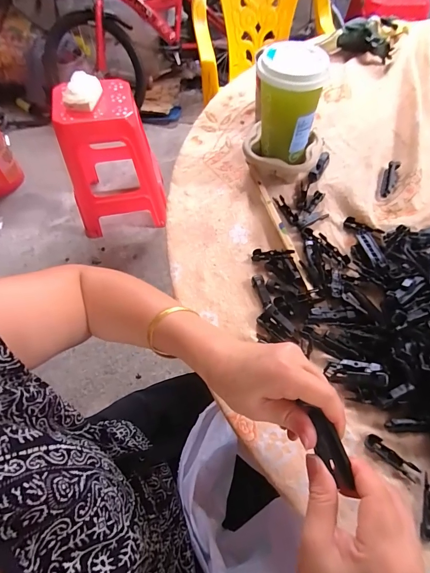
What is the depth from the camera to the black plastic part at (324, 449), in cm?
23.9
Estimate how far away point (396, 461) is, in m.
0.310
